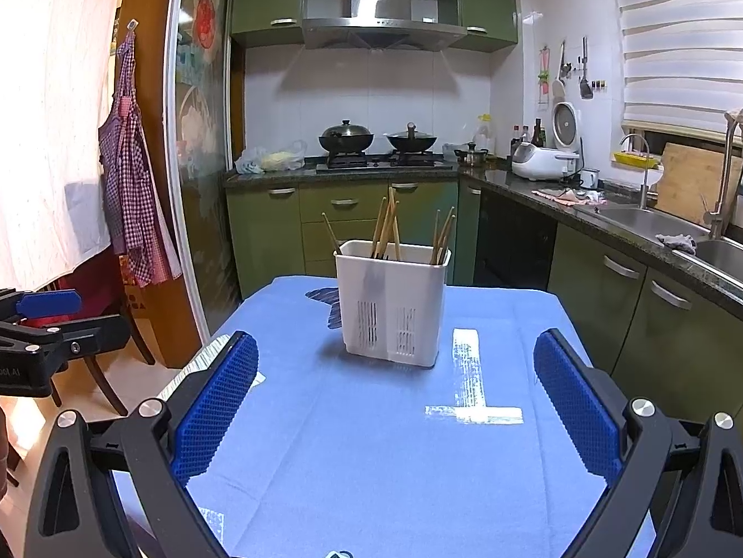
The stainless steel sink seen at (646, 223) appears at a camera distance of 34.6 in.
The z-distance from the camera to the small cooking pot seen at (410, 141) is 74.9 in.
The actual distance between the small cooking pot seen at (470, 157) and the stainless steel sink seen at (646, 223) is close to 49.9 in.
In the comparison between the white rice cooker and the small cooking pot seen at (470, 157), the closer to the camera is the white rice cooker.
